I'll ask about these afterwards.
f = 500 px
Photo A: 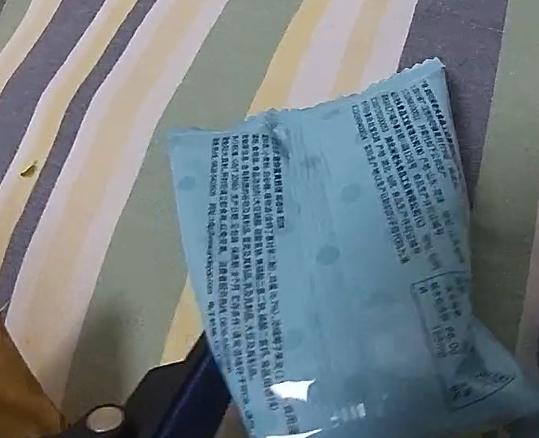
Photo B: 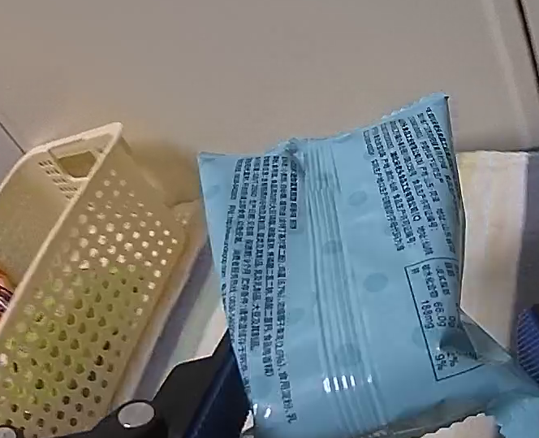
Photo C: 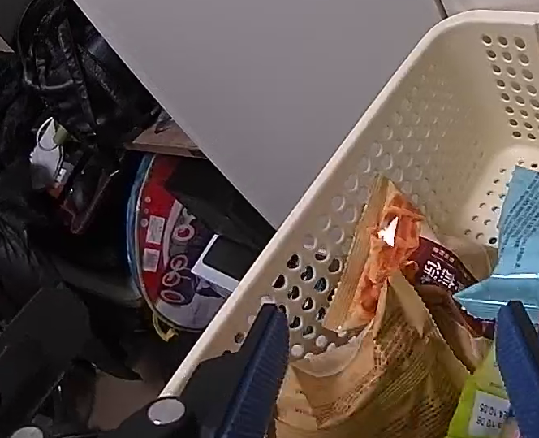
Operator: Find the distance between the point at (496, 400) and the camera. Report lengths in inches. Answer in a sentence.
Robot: In camera coordinates, the point at (496, 400) has a depth of 7 inches.
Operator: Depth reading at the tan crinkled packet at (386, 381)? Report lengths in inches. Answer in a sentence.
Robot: Along the camera's viewing axis, the tan crinkled packet at (386, 381) is 7 inches out.
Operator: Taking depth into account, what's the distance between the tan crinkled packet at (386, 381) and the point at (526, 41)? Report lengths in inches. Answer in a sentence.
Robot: Measured point to point, the tan crinkled packet at (386, 381) and the point at (526, 41) are 7 inches apart.
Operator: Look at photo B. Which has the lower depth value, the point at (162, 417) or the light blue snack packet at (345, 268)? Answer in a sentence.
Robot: Out of the point at (162, 417) and the light blue snack packet at (345, 268), closest to the camera is the point at (162, 417).
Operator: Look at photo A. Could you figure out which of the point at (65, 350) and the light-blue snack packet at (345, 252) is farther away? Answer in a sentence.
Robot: Looking at the point at (65, 350) and the light-blue snack packet at (345, 252), the one further back is the point at (65, 350).
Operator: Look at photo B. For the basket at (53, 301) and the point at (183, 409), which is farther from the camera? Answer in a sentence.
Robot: Of the basket at (53, 301) and the point at (183, 409), the camera is farther from the basket at (53, 301).
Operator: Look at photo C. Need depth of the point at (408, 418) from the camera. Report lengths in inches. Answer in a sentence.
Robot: Measured from the camera, the point at (408, 418) is 8 inches away.
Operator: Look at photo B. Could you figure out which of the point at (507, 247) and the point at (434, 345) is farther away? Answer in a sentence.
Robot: Seen from the camera, of the point at (507, 247) and the point at (434, 345) the further one is the point at (507, 247).
